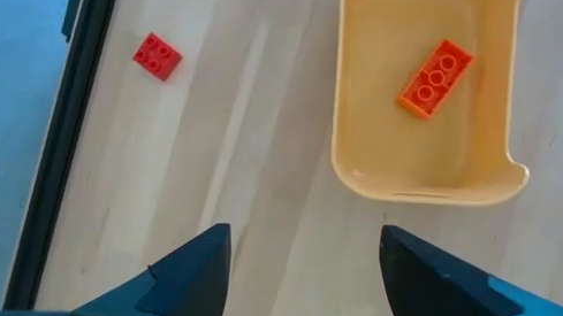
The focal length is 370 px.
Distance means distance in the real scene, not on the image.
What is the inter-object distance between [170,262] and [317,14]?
0.338 metres

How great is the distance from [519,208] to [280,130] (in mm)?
235

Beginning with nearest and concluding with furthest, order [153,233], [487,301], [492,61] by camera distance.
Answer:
1. [487,301]
2. [492,61]
3. [153,233]

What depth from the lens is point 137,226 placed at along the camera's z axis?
1.216 ft

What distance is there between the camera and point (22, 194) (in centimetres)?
125.1

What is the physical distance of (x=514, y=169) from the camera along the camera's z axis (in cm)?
28.8

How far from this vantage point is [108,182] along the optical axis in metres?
0.375

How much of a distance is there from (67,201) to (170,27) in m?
0.209

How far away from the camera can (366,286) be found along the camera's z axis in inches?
13.89

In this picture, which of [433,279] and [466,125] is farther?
[466,125]

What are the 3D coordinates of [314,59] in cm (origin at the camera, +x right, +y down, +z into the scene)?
(3.2, -9.5, 36.7)

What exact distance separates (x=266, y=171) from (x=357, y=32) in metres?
0.158

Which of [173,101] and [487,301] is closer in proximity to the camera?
[487,301]

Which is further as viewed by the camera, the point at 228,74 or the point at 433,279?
the point at 228,74

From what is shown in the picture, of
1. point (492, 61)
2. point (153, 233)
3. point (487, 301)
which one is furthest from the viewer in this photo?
point (153, 233)

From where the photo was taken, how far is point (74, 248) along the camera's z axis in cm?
37.4

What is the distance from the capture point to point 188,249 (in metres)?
0.085

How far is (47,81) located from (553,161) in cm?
143.4

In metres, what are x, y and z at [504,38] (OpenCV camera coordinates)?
(0.180, -0.096, 0.309)

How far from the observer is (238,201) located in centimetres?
36.5

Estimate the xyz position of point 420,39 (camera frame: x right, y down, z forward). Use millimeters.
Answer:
(129, -110, 356)

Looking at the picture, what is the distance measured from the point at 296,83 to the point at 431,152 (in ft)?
0.466

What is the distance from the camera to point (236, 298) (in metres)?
0.361
